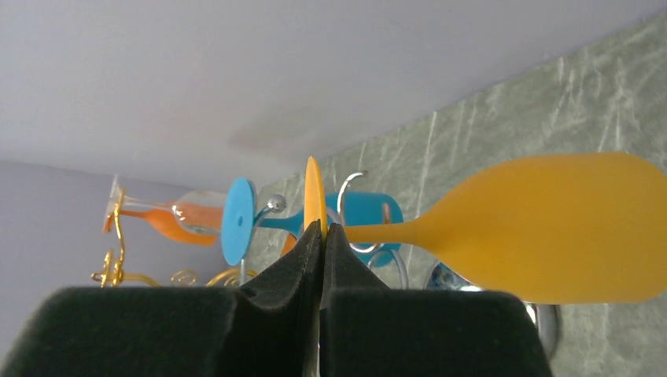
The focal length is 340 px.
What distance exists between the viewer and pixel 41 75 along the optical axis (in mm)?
454

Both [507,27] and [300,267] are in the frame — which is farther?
[507,27]

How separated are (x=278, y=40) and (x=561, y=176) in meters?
0.314

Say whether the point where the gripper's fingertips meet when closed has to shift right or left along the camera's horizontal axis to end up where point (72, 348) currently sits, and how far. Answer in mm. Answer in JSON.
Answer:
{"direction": "left", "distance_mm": 18}

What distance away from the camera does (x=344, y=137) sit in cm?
59.6

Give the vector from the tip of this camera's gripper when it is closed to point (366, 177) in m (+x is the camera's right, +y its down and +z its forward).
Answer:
(0.052, -0.035, 0.427)

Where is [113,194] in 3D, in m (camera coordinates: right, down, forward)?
(-0.301, 0.010, 0.450)

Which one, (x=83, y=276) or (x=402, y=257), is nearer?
(x=402, y=257)

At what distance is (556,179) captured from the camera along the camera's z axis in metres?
0.138

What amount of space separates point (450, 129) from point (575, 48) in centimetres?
15.8

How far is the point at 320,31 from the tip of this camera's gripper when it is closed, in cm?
26.8

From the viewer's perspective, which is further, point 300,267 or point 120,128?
point 120,128

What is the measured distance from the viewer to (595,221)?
0.128 meters

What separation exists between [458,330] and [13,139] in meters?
0.935

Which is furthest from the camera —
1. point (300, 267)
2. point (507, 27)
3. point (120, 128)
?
point (120, 128)

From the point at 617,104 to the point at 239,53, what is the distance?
1.267 ft

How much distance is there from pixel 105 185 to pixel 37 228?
0.172 metres

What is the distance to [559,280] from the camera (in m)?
0.133

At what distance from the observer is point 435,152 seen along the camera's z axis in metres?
0.468

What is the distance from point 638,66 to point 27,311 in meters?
1.164

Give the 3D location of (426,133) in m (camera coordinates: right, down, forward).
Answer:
(0.124, -0.076, 0.487)

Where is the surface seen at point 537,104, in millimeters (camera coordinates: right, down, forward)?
(214, -89, 367)

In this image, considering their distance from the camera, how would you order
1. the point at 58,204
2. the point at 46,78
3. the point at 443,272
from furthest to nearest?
the point at 58,204, the point at 46,78, the point at 443,272

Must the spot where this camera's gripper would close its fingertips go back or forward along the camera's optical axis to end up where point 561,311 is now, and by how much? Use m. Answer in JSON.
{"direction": "forward", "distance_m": 0.166}

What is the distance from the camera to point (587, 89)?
33.1cm

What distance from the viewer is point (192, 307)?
3.2 centimetres

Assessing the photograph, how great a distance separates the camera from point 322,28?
0.345 m
